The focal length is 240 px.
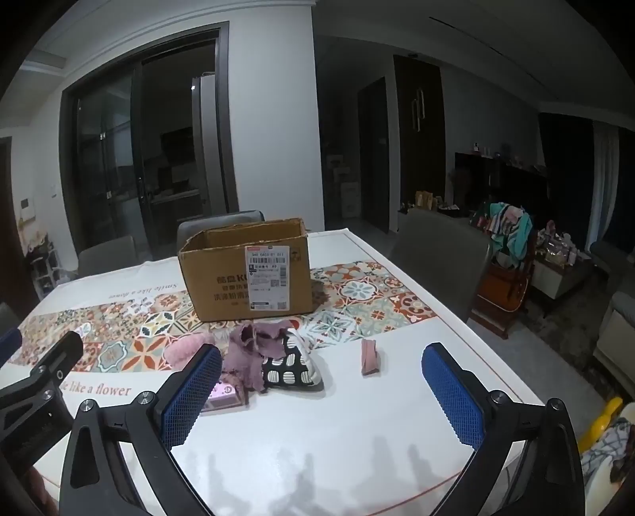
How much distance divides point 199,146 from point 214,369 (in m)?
1.92

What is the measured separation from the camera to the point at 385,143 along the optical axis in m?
2.67

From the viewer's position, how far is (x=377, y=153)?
116.22 inches

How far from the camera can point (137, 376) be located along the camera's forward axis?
301mm

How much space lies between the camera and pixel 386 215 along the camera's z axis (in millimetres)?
3061

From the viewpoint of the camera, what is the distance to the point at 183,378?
7.6 cm

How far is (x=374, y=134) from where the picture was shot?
113.55 inches

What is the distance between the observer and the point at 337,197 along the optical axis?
3720 millimetres

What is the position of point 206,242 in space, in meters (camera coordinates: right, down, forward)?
(-0.257, -0.069, 0.507)

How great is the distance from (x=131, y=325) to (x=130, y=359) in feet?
0.42

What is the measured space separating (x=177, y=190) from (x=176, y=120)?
1.12 meters

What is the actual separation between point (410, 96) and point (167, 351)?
2989 mm

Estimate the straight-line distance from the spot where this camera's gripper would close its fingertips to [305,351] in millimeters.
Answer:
181

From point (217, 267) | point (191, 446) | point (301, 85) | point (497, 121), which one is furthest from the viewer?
point (497, 121)

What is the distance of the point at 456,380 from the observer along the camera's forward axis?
0.244 feet

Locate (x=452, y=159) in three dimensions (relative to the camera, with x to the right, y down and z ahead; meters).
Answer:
(1.631, -1.410, 2.482)

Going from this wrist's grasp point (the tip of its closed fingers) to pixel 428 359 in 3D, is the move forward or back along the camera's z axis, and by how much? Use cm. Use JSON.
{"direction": "back", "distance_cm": 2.8}

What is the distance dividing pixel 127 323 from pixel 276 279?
392 millimetres

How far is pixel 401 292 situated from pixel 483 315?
4.272 ft

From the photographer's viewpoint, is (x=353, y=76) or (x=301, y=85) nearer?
(x=301, y=85)

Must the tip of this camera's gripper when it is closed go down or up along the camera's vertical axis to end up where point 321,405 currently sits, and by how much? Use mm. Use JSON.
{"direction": "down", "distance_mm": 131}

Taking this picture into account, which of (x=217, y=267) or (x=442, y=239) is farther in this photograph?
(x=442, y=239)

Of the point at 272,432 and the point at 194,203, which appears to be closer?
the point at 272,432

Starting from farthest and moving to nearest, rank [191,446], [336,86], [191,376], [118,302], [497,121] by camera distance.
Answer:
[336,86], [497,121], [118,302], [191,446], [191,376]

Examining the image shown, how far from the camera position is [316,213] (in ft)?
5.56

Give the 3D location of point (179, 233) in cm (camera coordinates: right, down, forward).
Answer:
(-54.8, -15.6, 82.8)

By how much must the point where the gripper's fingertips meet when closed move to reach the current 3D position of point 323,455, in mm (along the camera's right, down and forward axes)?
(2, 163, 86)
